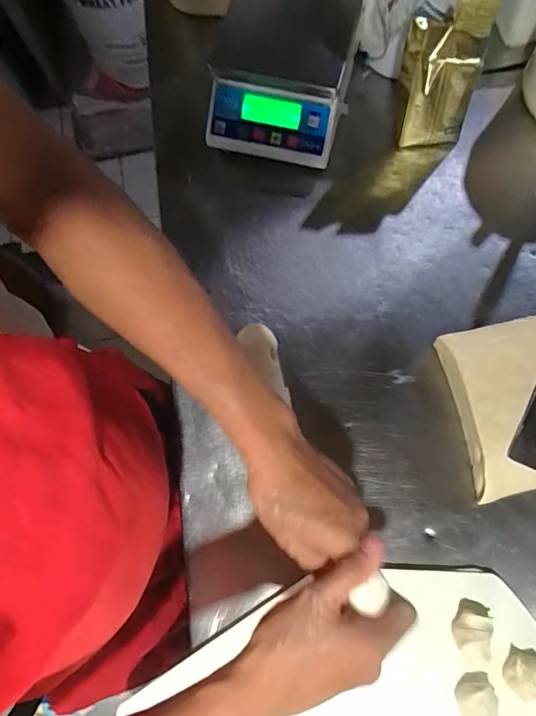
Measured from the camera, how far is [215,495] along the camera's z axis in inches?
21.23

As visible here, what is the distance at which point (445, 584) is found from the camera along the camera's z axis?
0.45 metres

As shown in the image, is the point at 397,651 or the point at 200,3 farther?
the point at 200,3

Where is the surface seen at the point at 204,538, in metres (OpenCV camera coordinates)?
(-0.076, 0.220, 0.519)

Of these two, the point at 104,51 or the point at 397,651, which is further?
the point at 104,51

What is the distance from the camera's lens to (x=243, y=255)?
0.66 m

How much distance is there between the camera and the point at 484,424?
1.632 ft

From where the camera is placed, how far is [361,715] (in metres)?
0.45

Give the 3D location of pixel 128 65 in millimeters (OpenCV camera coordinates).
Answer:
(-458, -972, 1795)

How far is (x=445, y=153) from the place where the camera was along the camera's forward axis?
70.0cm

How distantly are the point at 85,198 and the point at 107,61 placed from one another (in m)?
1.81

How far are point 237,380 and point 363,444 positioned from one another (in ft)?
0.87

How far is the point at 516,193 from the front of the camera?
0.66 meters

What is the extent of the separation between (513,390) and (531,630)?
0.28 m

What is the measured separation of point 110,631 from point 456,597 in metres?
0.36

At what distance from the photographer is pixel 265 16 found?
780 millimetres

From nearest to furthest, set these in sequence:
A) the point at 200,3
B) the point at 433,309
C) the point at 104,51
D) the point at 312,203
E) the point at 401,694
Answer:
1. the point at 401,694
2. the point at 433,309
3. the point at 312,203
4. the point at 200,3
5. the point at 104,51

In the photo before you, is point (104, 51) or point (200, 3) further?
point (104, 51)

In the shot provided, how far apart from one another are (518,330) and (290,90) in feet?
1.43

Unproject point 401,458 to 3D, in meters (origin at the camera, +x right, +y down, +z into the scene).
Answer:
(0.170, 0.129, 0.533)

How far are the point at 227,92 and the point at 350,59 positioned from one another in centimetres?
24.0

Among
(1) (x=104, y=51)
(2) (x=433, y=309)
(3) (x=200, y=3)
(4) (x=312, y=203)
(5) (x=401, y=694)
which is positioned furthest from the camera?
(1) (x=104, y=51)

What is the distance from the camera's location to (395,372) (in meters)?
0.58
